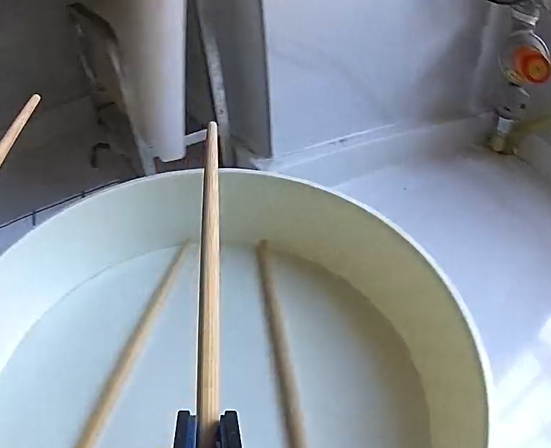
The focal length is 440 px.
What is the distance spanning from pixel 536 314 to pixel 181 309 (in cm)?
26.9

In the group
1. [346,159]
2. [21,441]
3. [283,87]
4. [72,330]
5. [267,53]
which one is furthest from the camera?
[346,159]

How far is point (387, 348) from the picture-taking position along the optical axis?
249mm

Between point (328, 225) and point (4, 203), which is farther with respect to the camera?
point (4, 203)

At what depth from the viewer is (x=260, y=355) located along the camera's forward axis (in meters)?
0.243

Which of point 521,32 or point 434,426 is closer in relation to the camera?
point 434,426

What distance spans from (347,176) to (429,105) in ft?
0.402

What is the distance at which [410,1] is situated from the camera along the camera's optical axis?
1.096 feet

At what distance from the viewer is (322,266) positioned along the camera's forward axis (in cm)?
29.2

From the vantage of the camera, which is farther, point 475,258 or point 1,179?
point 1,179

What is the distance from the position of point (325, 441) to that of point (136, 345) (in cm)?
12.2

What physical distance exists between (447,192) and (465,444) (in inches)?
10.95

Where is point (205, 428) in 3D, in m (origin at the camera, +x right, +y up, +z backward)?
(-0.018, -0.053, -0.105)

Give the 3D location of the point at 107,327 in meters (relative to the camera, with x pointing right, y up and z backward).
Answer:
(-0.105, -0.063, -0.257)

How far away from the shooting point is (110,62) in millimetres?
291

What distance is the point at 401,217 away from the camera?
1.228 feet

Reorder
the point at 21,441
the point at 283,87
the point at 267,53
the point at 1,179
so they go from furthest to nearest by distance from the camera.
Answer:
1. the point at 1,179
2. the point at 283,87
3. the point at 267,53
4. the point at 21,441

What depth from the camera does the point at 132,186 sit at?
0.275 metres

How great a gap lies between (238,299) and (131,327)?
70mm

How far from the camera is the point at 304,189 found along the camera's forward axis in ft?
0.894

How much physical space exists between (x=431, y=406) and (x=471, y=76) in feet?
1.168

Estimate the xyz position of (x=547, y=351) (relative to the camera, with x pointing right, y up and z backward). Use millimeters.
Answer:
(207, -79, -276)

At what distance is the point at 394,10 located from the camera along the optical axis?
13.11 inches
